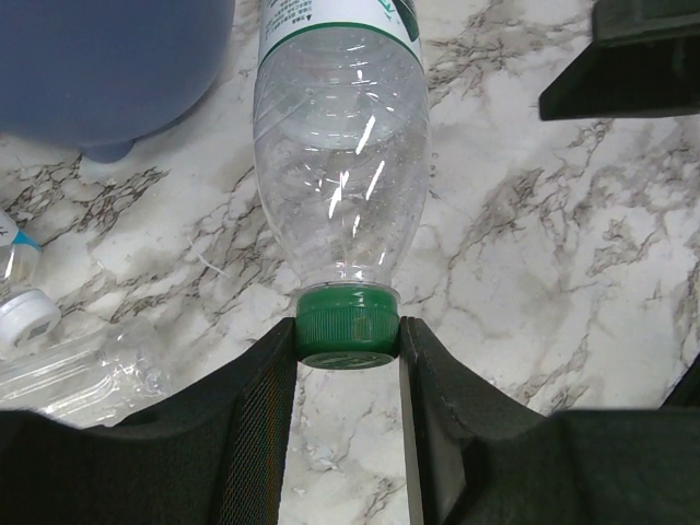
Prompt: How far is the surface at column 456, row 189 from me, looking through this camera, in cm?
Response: 38.8

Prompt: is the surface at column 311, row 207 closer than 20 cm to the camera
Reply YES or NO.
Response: YES

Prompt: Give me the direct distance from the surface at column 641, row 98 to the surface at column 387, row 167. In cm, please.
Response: 16.4

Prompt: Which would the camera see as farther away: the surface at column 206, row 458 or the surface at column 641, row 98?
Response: surface at column 641, row 98

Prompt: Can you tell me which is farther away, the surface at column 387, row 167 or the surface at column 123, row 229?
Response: surface at column 123, row 229

